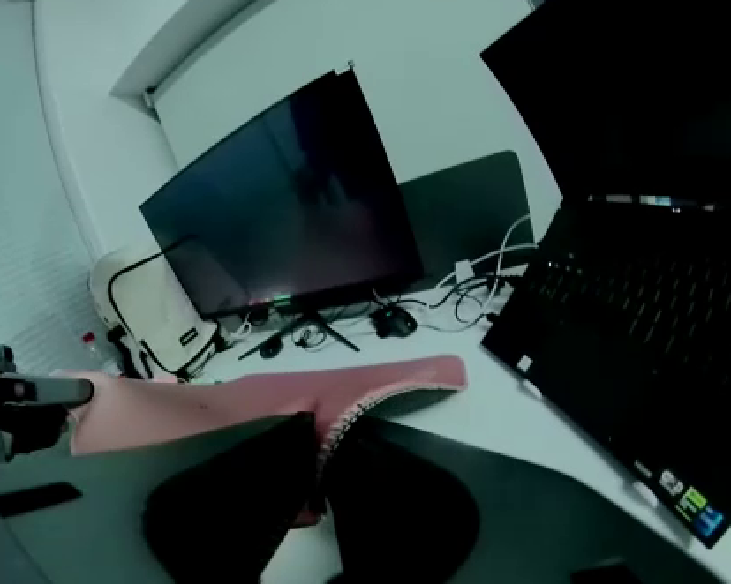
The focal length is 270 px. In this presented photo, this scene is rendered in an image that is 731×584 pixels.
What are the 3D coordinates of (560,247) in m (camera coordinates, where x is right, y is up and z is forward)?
(0.276, 0.059, 0.340)

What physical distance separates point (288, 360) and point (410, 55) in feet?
2.697

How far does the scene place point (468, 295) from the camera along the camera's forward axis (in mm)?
537

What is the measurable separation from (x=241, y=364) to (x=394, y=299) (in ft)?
1.346

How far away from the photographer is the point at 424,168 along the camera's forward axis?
69.2 centimetres

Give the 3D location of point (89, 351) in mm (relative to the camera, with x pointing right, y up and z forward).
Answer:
(-748, -177, 489)

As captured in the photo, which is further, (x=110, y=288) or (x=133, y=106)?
(x=133, y=106)

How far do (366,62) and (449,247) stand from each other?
54.4 centimetres

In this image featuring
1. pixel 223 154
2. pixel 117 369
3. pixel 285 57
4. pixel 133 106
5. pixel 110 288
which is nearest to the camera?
pixel 223 154

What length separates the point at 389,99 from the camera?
625 mm

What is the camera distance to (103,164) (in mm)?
568

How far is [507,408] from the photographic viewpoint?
0.294 meters

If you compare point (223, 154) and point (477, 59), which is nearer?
point (223, 154)

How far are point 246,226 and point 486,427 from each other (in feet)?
1.701

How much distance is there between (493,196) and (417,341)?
0.323m

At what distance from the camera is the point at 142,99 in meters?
0.704

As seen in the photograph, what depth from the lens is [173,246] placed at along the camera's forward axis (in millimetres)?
562

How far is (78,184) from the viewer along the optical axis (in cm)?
49.0

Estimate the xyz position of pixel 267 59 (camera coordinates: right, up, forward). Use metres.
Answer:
(-0.268, 0.708, 0.606)

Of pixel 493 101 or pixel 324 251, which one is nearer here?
pixel 324 251

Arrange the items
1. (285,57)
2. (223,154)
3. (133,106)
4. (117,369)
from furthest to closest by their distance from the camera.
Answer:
1. (133,106)
2. (285,57)
3. (117,369)
4. (223,154)

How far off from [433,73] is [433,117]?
0.118 meters

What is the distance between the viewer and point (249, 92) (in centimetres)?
66.0
